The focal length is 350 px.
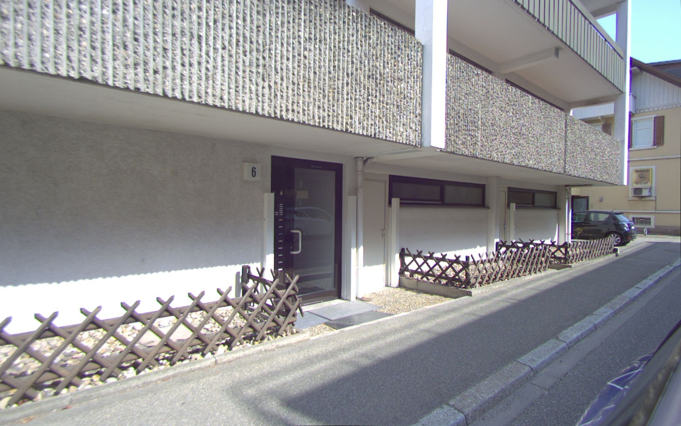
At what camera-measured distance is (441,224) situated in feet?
25.6

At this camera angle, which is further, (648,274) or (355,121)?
(648,274)

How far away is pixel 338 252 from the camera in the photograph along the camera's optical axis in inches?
231

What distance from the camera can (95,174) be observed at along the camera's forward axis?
3631 millimetres

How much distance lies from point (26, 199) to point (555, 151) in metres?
8.61

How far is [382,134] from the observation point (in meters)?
4.11

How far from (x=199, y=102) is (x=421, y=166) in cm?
537

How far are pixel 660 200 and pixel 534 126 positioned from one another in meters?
21.7

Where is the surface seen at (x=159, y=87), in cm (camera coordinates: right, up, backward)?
(-130, 86, -261)

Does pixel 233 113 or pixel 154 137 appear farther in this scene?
pixel 154 137

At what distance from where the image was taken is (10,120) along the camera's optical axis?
10.5 feet

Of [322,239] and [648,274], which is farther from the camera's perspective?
[648,274]

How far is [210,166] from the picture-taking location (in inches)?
172

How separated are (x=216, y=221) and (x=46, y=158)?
177 cm

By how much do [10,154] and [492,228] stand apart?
30.1 feet

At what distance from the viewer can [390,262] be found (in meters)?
6.85

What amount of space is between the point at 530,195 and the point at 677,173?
57.3 ft

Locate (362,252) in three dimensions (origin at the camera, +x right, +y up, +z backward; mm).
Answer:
(441, -697, -5858)

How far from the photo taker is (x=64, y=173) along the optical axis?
11.4ft

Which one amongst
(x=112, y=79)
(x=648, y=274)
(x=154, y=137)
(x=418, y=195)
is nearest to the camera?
(x=112, y=79)

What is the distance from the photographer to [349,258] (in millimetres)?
5799

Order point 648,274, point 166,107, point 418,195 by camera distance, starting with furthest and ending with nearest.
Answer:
point 648,274 > point 418,195 > point 166,107

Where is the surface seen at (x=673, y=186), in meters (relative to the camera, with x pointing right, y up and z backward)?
(20.15, 1.27, -21.00)
